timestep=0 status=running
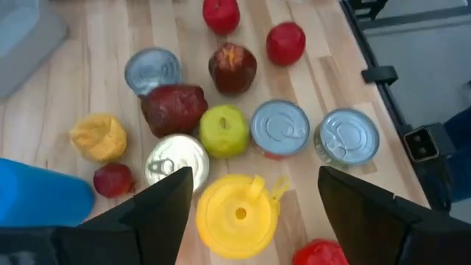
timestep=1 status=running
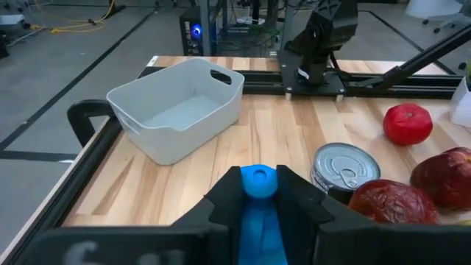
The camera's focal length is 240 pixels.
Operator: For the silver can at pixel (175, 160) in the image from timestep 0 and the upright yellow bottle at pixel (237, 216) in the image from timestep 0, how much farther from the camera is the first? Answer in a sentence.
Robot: The distance from the camera to the silver can at pixel (175, 160) in the image from timestep 0 minus the distance to the upright yellow bottle at pixel (237, 216) in the image from timestep 0 comes out to 15.7 centimeters.
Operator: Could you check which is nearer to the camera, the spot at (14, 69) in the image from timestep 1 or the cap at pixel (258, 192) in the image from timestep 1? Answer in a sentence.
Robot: Between the spot at (14, 69) in the image from timestep 1 and the cap at pixel (258, 192) in the image from timestep 1, the lens is nearest to the cap at pixel (258, 192) in the image from timestep 1.
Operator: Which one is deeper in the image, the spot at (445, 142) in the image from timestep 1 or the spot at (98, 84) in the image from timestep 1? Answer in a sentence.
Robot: Checking the spot at (98, 84) in the image from timestep 1 against the spot at (445, 142) in the image from timestep 1, the farther from the camera turns out to be the spot at (98, 84) in the image from timestep 1.
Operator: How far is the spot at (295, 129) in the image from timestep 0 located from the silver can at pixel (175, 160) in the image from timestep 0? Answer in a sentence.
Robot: Taking depth into account, the spot at (295, 129) in the image from timestep 0 and the silver can at pixel (175, 160) in the image from timestep 0 are 17.4 centimeters apart.
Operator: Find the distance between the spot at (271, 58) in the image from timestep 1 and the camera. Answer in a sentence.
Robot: From where the picture was taken, the spot at (271, 58) in the image from timestep 1 is about 65.5 centimeters away.
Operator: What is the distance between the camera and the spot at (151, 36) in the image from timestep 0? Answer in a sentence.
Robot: The spot at (151, 36) in the image from timestep 0 has a depth from the camera of 43.4 centimeters.
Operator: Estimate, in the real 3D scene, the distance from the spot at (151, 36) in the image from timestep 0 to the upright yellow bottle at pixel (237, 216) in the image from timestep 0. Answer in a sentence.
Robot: Measured in 3D, the distance from the spot at (151, 36) in the image from timestep 0 to the upright yellow bottle at pixel (237, 216) in the image from timestep 0 is 39.3 centimeters.
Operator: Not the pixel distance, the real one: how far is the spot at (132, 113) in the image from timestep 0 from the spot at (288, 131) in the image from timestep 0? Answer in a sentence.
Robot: From the spot at (132, 113) in the image from timestep 0 to the spot at (288, 131) in the image from timestep 0 it is 24.9 centimeters.
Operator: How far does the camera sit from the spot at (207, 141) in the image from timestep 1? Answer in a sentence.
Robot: From the lens, the spot at (207, 141) in the image from timestep 1 is about 40.1 centimeters away.
